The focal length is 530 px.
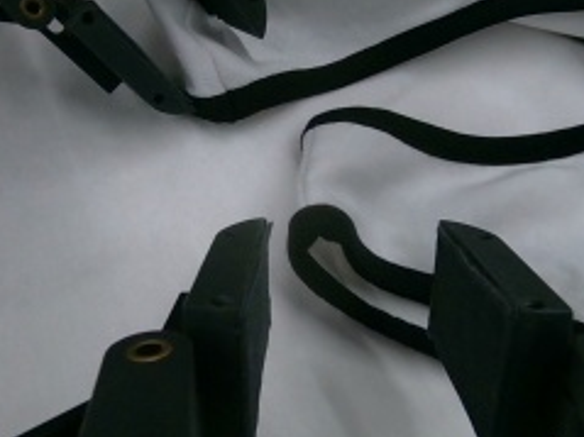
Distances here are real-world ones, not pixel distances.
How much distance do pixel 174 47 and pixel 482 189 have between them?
0.10 meters

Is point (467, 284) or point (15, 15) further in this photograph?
point (15, 15)

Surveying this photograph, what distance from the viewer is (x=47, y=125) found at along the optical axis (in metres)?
0.16

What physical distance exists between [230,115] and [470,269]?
9.9 cm

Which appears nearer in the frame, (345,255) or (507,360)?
(507,360)

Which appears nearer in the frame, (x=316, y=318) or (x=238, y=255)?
(x=238, y=255)

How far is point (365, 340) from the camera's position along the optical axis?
0.449 ft

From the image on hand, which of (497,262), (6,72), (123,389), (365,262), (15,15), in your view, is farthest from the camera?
(6,72)

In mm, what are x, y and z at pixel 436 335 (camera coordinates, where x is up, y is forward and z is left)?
(-21, 94, -26)

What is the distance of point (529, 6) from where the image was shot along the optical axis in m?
0.18

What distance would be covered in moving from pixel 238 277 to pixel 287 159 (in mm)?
84

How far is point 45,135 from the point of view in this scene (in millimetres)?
156

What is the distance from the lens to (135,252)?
143 millimetres

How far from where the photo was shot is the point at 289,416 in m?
0.13

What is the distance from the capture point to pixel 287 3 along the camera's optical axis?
0.17 metres

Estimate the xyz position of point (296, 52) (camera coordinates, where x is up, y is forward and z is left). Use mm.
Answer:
(54, 173, -2)

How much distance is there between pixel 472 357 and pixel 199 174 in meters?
0.10

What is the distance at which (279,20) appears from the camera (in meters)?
0.17

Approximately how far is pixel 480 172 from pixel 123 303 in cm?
11.0

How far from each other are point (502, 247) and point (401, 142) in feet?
0.26

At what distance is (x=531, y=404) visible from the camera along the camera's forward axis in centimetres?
7.2

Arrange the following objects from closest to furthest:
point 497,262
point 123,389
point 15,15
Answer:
point 123,389 < point 497,262 < point 15,15

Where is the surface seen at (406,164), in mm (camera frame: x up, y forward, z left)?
(16, 158, -34)
